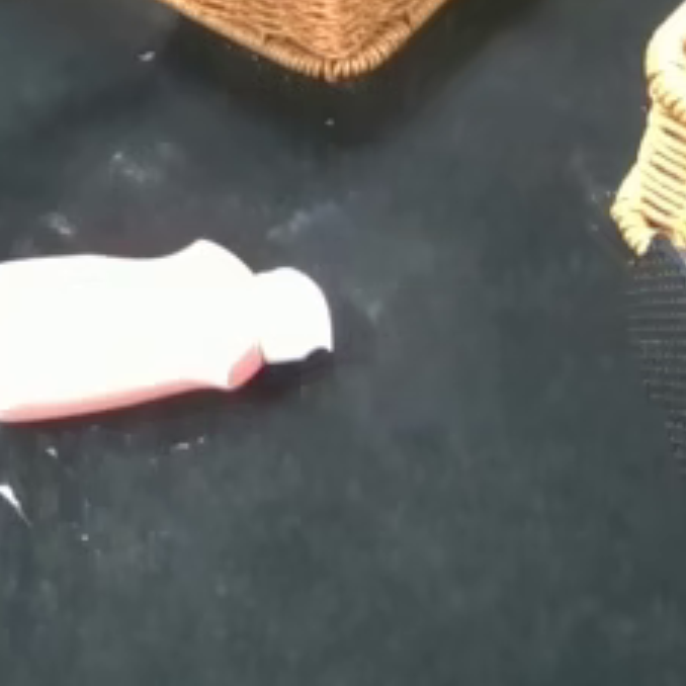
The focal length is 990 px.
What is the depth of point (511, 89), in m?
0.357
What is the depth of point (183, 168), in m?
0.371
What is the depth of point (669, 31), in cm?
27.1
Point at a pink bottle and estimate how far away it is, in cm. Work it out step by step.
Pixel: (98, 332)
Opposite edges: (132, 260), (151, 398)
Size in the image = √((151 − 132)² + (398 − 260)²) = 139 px
Physical size ≈ 4.6 cm
Depth = focal length × physical size / size in the image = 990 × 4.6 / 139 = 32.8 cm
